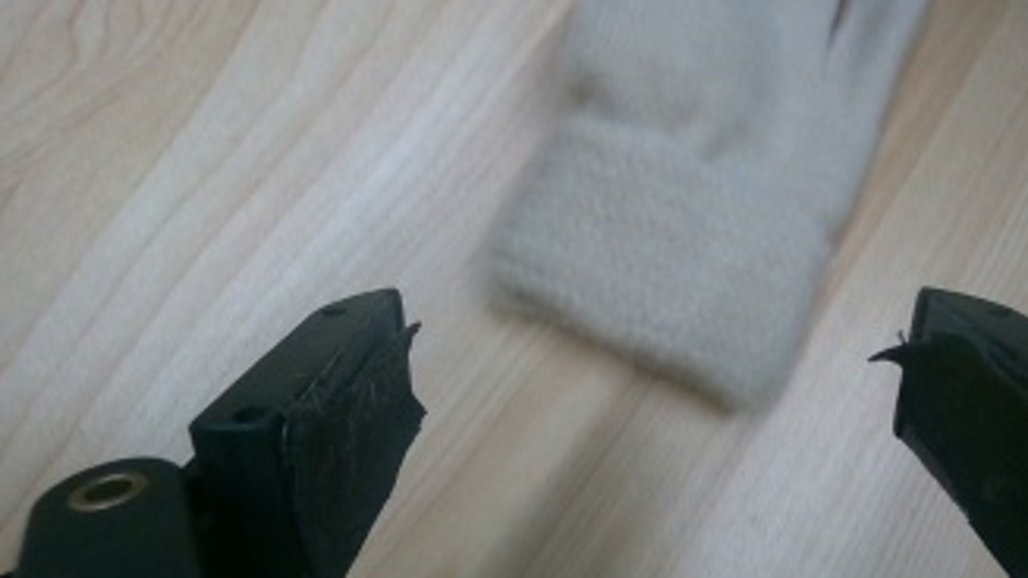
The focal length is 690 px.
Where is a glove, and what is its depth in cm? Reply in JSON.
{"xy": [680, 205], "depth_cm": 16.3}
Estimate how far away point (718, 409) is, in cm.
16.9
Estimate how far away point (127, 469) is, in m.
0.07
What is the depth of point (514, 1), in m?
0.19
